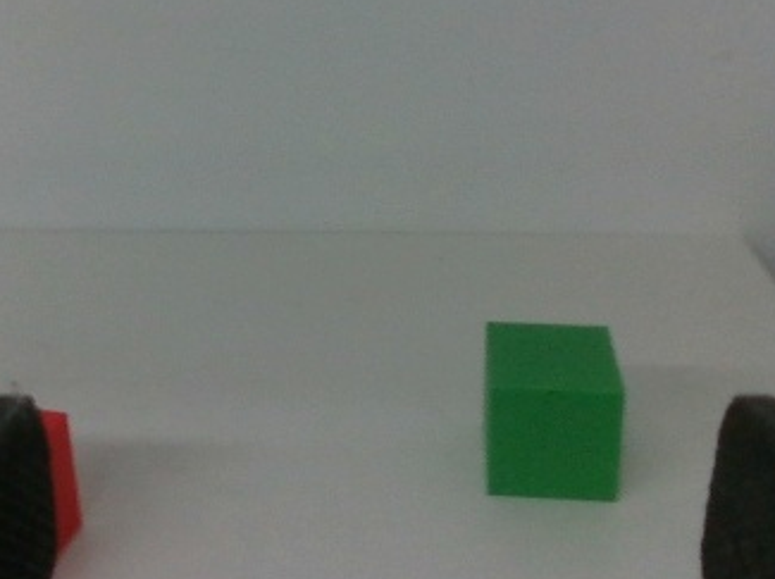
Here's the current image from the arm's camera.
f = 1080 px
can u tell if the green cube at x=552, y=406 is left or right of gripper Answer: I'm going with right.
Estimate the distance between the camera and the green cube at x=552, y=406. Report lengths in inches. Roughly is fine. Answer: It's about 16 inches away.
